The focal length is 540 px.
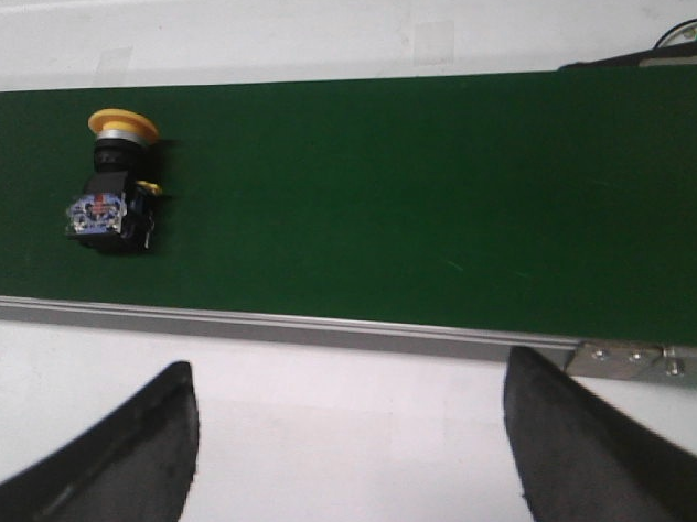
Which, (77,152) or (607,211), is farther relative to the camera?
(77,152)

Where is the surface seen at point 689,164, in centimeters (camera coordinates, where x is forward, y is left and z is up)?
(27.4, -17.1, 4.8)

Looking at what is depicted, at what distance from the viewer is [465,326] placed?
0.879 feet

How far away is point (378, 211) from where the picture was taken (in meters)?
0.30

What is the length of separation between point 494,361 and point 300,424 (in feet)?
0.41

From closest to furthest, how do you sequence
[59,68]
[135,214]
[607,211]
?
[607,211] < [135,214] < [59,68]

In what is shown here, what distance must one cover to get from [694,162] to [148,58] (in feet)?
1.40

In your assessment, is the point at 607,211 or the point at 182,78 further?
the point at 182,78

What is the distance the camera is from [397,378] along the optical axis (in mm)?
336

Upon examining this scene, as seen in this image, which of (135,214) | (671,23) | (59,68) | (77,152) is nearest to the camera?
(135,214)

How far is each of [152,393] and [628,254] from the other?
0.24 metres

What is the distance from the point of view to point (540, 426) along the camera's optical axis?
9.6 cm

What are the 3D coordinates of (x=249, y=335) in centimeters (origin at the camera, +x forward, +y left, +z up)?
(36.6, 6.6, -5.0)

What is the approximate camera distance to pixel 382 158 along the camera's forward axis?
311 mm

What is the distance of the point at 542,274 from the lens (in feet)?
0.88

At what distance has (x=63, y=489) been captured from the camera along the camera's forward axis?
70 mm

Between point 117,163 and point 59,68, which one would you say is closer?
point 117,163

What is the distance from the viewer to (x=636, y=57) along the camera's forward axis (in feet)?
1.03

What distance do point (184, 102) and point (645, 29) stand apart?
1.074 feet

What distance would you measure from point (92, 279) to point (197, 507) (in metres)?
0.15

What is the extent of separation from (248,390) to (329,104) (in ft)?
0.62

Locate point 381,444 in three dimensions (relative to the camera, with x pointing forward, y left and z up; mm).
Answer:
(324, -19, -108)

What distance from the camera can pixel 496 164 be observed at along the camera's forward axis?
295mm
